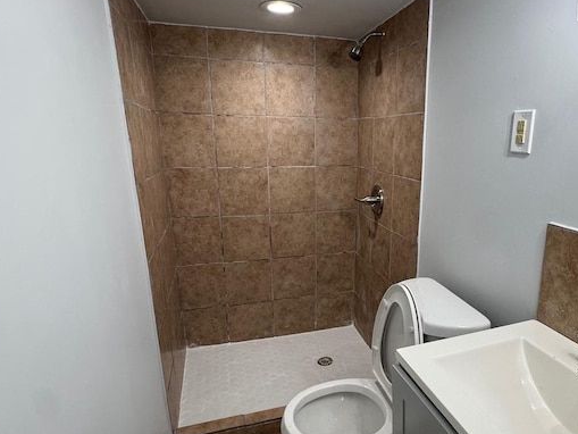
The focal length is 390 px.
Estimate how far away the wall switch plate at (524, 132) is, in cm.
122.7
